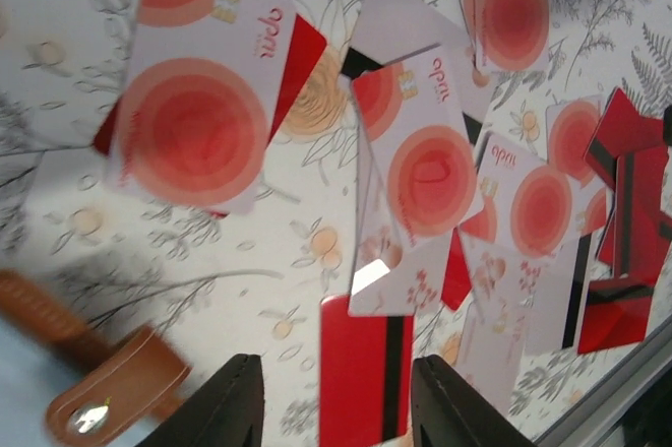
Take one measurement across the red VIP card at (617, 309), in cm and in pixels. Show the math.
Real size ≈ 5.2 cm
Endpoints: (610, 347), (623, 278)
Apparent size = √((623 - 610)² + (347 - 278)²) = 70 px
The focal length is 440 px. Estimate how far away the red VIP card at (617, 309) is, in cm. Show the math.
Depth = focal length · real size / apparent size = 440 · 5.2 / 70 = 32.7 cm
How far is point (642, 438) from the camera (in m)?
0.337
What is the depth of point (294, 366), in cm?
19.8
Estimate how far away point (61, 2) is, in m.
0.137
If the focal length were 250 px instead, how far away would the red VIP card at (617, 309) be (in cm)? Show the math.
Depth = focal length · real size / apparent size = 250 · 5.2 / 70 = 18.6 cm
